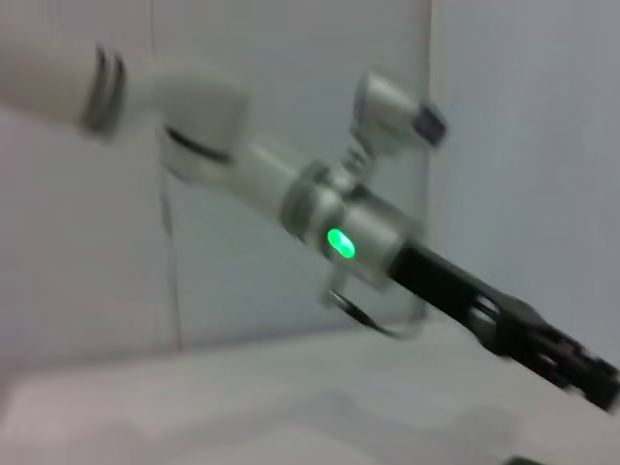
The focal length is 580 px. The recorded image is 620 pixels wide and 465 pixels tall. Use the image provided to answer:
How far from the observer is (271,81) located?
0.730 metres

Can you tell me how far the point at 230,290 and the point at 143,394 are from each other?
0.628ft

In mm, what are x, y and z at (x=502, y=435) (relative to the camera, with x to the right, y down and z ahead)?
(175, 190, 558)

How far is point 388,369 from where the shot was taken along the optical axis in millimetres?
687

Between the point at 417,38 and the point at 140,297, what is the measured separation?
49.0cm

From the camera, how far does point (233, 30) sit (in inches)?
27.70

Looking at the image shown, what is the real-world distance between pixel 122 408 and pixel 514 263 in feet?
1.508

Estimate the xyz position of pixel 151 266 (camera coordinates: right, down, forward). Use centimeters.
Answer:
(-20.4, 4.0, 72.9)

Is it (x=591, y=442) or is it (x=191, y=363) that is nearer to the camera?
(x=591, y=442)

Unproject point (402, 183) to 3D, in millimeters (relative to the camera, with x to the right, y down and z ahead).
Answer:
(119, -70, 813)

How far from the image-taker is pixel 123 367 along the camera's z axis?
677 millimetres

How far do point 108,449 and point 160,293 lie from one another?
25.1cm

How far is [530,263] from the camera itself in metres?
0.675

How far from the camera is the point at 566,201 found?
0.635 m

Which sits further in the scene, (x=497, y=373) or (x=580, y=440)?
(x=497, y=373)

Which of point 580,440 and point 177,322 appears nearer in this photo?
point 580,440

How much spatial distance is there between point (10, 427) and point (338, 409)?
1.014ft

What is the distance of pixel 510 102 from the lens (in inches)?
26.93

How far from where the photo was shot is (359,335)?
79.3 cm

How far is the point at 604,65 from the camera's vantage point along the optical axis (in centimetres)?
59.9

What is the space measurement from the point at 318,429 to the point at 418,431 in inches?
3.65
